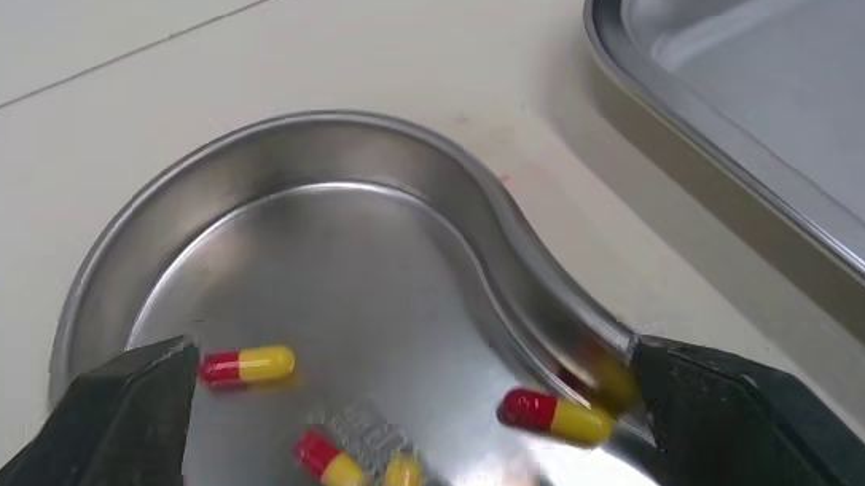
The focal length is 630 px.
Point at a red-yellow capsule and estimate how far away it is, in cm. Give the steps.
Pixel: (532, 411)
Edge pixels: (503, 403), (610, 433)
Size in the image = sqrt((610 - 503)^2 + (433 - 403)^2) = 111 px
Physical size ≈ 2.2 cm
Distance from the camera = focal length * physical size / size in the image = 630 * 2.2 / 111 = 12.5 cm
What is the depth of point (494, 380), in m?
0.142
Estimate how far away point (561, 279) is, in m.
0.132
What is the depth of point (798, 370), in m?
0.141
